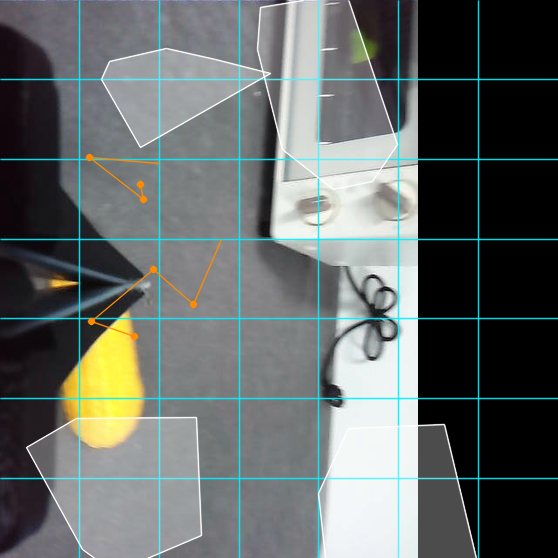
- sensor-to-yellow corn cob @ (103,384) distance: 230 mm
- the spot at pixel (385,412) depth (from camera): 682 mm
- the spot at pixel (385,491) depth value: 673 mm
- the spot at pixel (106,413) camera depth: 236 mm
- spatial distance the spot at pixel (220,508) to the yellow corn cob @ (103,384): 267 mm
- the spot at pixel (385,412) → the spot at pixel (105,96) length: 658 mm
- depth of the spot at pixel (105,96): 265 mm
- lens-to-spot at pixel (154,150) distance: 306 mm
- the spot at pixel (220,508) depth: 416 mm
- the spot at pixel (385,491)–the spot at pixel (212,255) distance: 565 mm
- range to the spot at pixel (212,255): 379 mm
